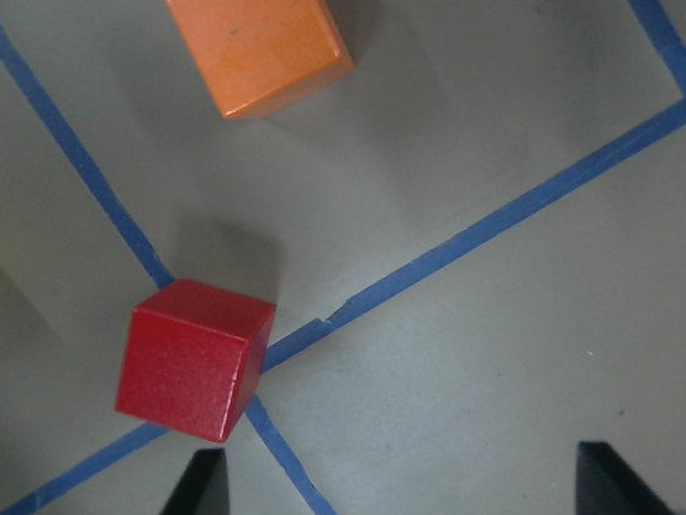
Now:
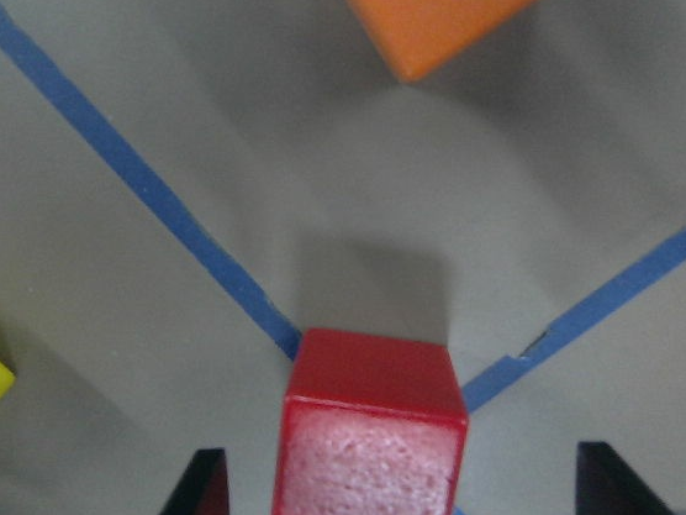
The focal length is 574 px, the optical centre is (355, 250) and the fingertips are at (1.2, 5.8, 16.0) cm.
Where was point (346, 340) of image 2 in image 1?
[201, 288]
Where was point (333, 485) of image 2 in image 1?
[158, 375]
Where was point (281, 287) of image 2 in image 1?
[166, 247]
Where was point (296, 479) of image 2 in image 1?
[134, 367]
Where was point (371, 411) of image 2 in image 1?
[187, 326]
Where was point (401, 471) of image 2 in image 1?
[203, 370]
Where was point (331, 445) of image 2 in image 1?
[158, 346]
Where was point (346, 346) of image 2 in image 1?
[197, 291]
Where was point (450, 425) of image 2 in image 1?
[238, 342]
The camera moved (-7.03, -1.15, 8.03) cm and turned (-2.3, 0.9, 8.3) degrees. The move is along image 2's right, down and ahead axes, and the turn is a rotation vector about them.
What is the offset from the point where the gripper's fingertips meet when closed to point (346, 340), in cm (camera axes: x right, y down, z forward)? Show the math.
Match in image 1: (201, 288)
Lens distortion: small
Corrected for the turn = (201, 288) rotated by (2.3, -0.9, -8.3) degrees = (197, 288)
Parallax in x = 197 - 346 = -149 px
Pixels from centre = 197 - 355 = -158 px
Depth = (focal length · move right - pixels from centre · move ahead) / parallax = (574 · (-7.03) - (-158) · 8.03) / (-149) = (-4035.22 - (-1268.74)) / (-149) = -2766.48 / (-149) = 18.6 cm
Right of the camera = (x - centre x) · depth / focal length = (346 - 355) · 18.6 / 574 = -0.3 cm
Down from the camera = (y - centre y) · depth / focal length = (340 - 250) · 18.6 / 574 = 2.9 cm
From the fingertips = (right, down, depth) - fingertips = (-0.3, 2.9, 18.6) - (1.2, 5.8, 16.0) = (-1.5, -2.9, 2.6) cm
If I closed now, would that point be between the fingertips? no
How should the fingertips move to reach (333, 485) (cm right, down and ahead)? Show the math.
Match in image 1: (158, 375)
Lens distortion: small
Corrected for the turn = (158, 375) rotated by (2.3, -0.9, -8.3) degrees = (168, 379)
Parallax in x = 168 - 333 = -165 px
Pixels from centre = 168 - 355 = -187 px
Depth = (focal length · move right - pixels from centre · move ahead) / parallax = (574 · (-7.03) - (-187) · 8.03) / (-165) = (-4035.22 - (-1501.61)) / (-165) = -2533.61 / (-165) = 15.4 cm
Right of the camera = (x - centre x) · depth / focal length = (333 - 355) · 15.4 / 574 = -0.6 cm
Down from the camera = (y - centre y) · depth / focal length = (485 - 250) · 15.4 / 574 = 6.3 cm
From the fingertips = (right, down, depth) - fingertips = (-0.6, 6.3, 15.4) - (1.2, 5.8, 16.0) = (-1.8, 0.5, -0.6) cm
If I closed now, would that point be between the fingertips? yes
